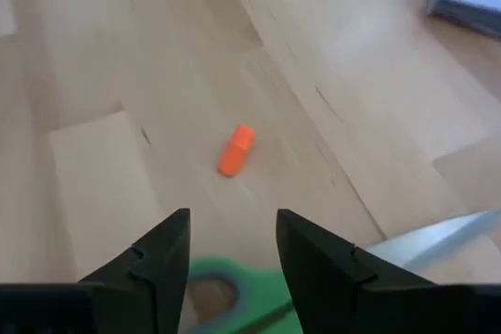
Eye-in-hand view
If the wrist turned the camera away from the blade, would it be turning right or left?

left

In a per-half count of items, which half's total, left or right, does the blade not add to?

left

